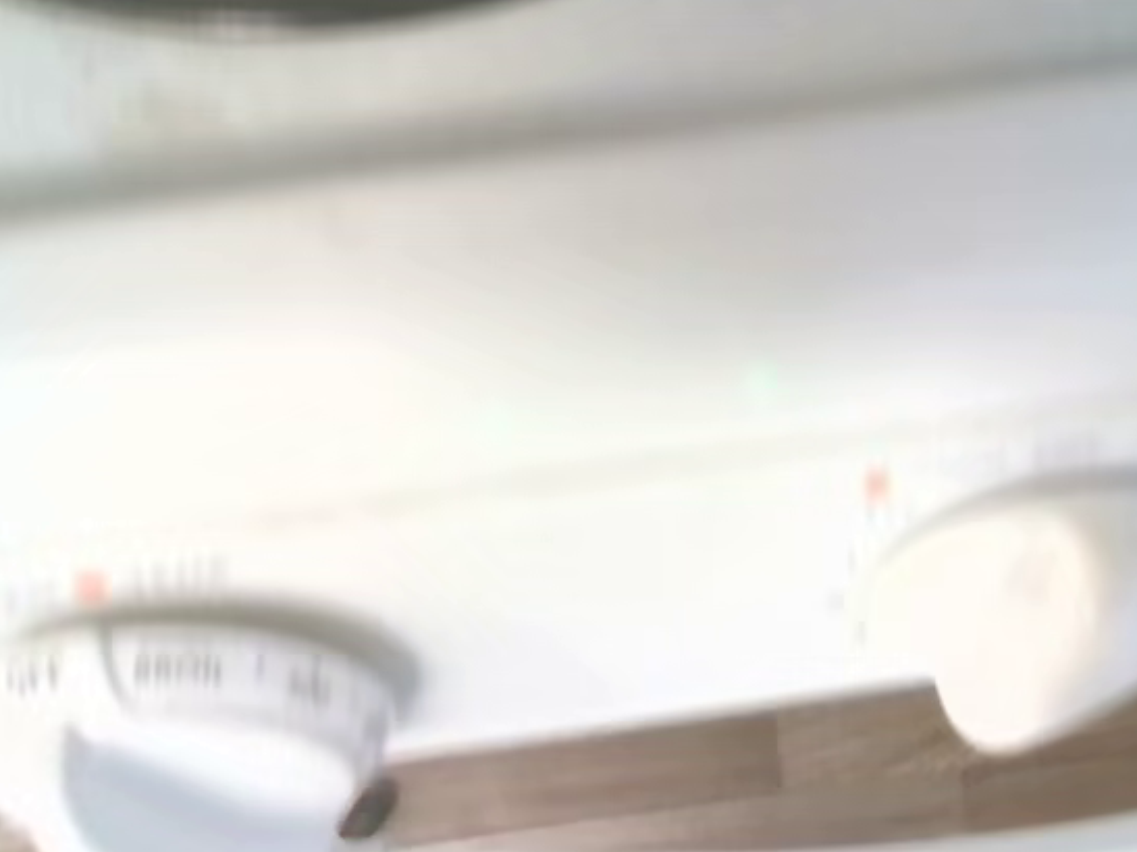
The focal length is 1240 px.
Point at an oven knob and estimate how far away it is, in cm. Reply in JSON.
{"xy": [1044, 603], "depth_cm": 17.4}
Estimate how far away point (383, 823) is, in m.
1.05
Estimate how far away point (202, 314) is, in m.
0.14
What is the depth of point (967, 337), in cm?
15.0
